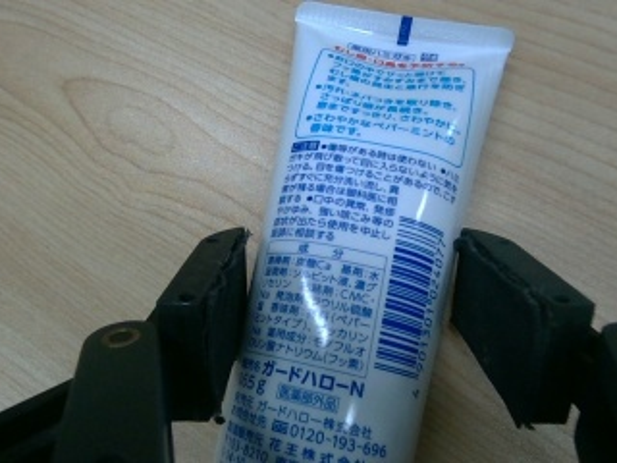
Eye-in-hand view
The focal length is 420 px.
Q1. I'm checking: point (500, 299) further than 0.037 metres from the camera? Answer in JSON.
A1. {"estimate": true}

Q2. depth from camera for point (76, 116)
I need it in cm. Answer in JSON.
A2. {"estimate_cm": 13.5}

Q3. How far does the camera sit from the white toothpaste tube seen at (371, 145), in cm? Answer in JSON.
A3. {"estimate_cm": 10.0}

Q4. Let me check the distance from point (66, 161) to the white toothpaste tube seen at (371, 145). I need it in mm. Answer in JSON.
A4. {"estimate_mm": 96}

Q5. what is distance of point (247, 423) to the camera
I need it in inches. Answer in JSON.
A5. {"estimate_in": 3.1}

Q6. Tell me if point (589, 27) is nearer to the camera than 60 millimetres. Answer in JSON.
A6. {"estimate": false}

